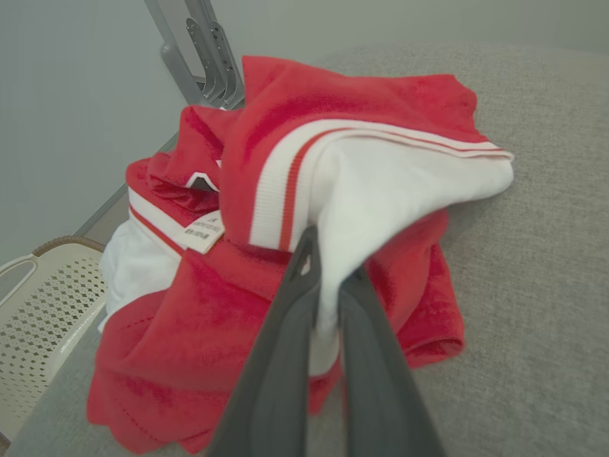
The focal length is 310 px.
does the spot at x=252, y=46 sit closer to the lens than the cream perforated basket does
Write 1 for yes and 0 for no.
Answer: 0
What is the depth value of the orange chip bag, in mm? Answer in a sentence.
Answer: The camera can't see the orange chip bag from here.
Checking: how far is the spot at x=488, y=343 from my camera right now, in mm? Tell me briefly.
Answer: Somewhere near 118 mm.
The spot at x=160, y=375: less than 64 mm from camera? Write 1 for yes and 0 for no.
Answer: 0
